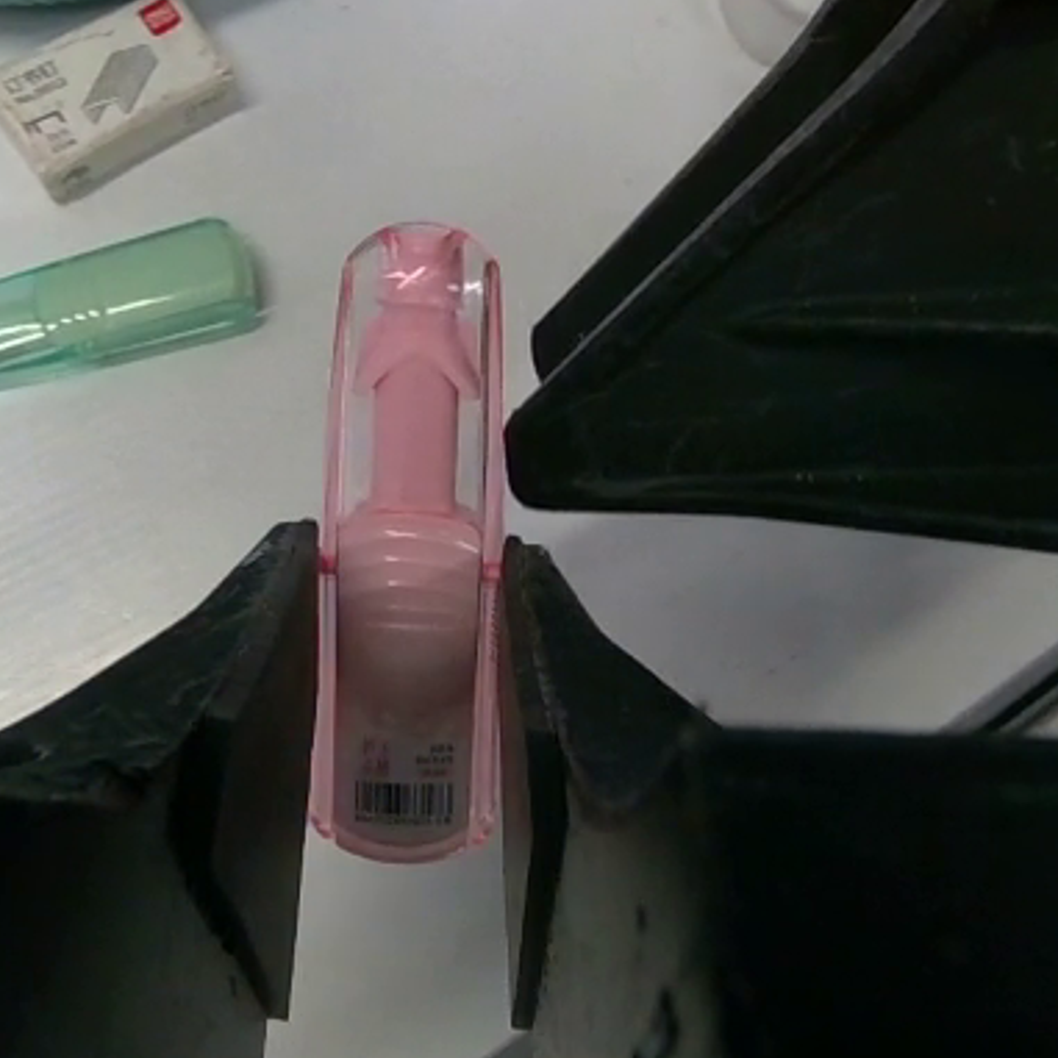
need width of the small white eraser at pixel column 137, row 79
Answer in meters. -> 0.034m wide.
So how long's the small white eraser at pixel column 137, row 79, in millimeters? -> Around 52mm long.
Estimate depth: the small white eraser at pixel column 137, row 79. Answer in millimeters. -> Its depth is about 261mm.
